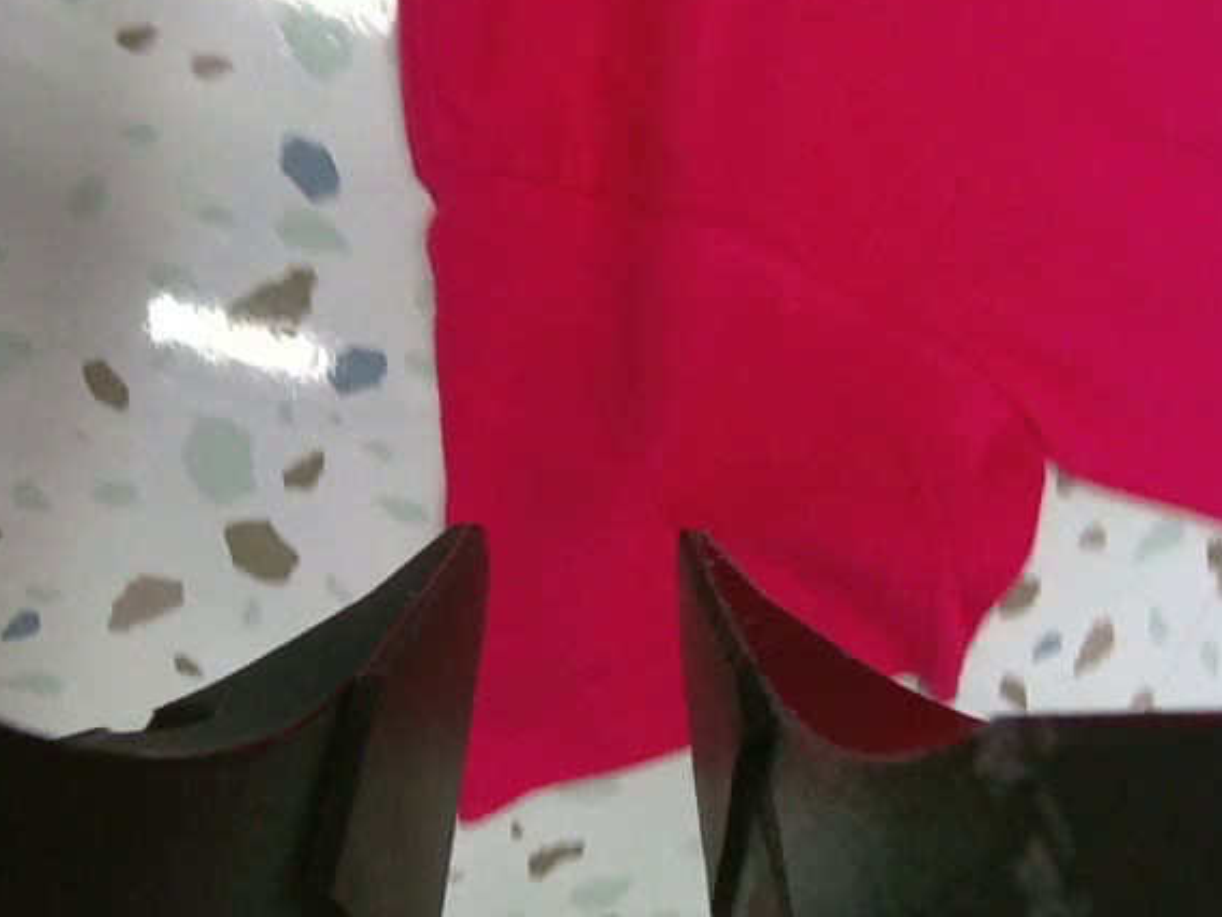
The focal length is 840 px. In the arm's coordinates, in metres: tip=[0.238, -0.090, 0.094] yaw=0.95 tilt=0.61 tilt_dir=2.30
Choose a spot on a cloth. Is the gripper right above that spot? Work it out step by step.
Cloth: pixel (857, 205)
Spot straight below the gripper: (544, 419)
Offset right in the picture ~ 0.086 m
Offset up in the picture ~ 0.057 m
Picture right, in the arm's axes = (cos(yaw), sin(yaw)) = (cos(0.95), sin(0.95)) = (0.582, 0.813)
Picture up, in the arm's axes = (-sin(yaw), cos(yaw)) = (-0.813, 0.582)
Move = offset right * picture right + offset up * picture up = 0.086 * (0.582, 0.813) + 0.057 * (-0.813, 0.582) = (0.004, 0.103) m
Target = tip + move = (0.238, -0.090) + (0.004, 0.103) = (0.242, 0.013) m
Length of the move = sqrt(0.004**2 + 0.103**2) = 0.103 m
Lined up (within 0.02 m)? 0.103 >= 0.02, so no
